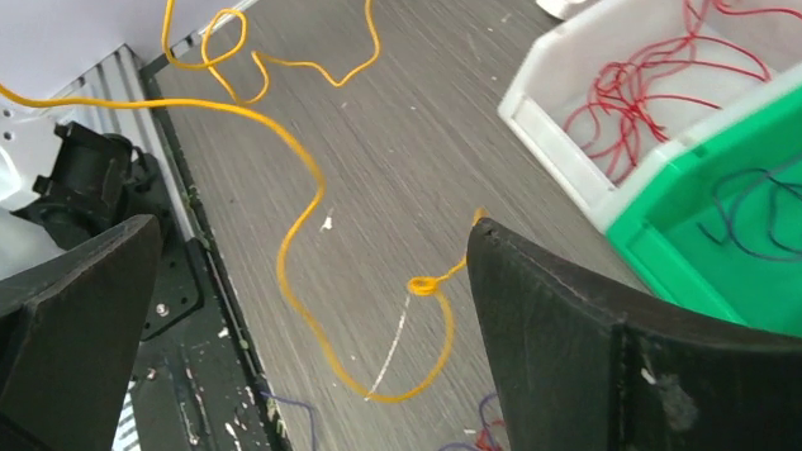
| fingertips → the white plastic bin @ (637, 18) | 34.9 cm |
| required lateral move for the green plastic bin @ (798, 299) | right |
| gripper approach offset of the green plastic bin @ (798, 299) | 5.5 cm |
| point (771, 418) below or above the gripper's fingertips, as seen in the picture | below |
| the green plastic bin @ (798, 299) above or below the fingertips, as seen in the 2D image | below |
